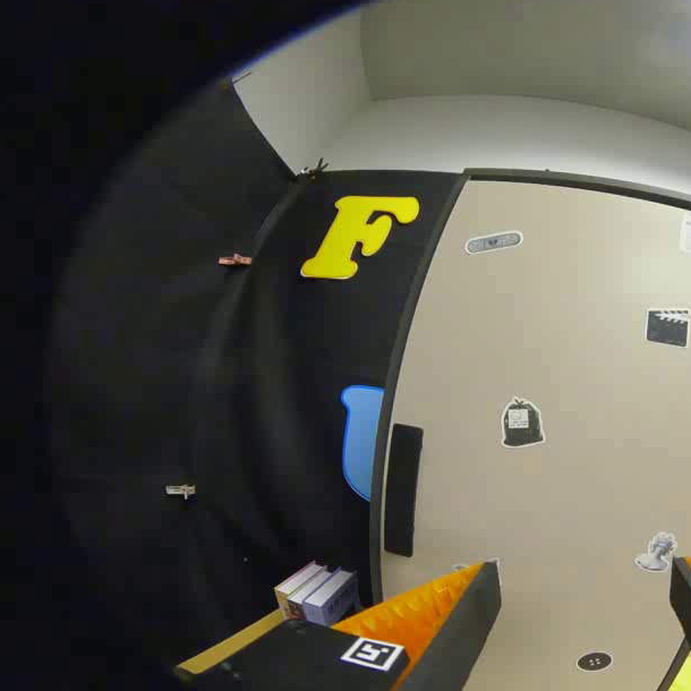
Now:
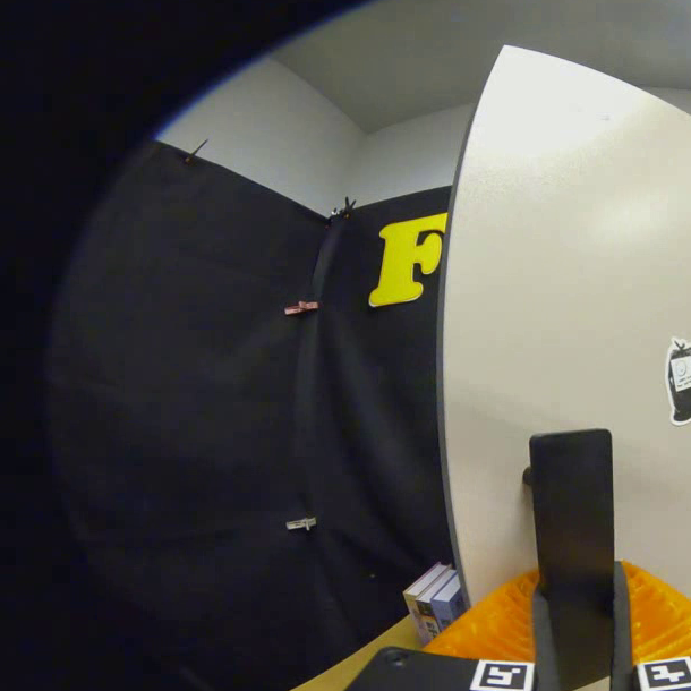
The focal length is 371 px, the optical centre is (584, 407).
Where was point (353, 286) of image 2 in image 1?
[292, 250]
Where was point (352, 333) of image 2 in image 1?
[275, 299]
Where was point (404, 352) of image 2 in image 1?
[318, 331]
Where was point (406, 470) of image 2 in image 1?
[291, 452]
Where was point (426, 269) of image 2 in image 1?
[367, 250]
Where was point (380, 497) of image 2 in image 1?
[261, 475]
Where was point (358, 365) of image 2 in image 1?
[272, 334]
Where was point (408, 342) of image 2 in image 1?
[325, 321]
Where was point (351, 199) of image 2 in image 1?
[325, 162]
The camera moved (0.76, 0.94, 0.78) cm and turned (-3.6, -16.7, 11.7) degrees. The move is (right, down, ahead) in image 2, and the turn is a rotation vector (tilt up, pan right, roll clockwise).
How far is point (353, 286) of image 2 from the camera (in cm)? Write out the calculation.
Same point in image 1: (292, 250)
Lens distortion: too large to triangulate
Depth by eye ≈ 87.5 cm
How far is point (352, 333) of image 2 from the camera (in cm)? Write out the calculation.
Same point in image 1: (275, 299)
Lens distortion: too large to triangulate
Depth by eye ≈ 86.3 cm
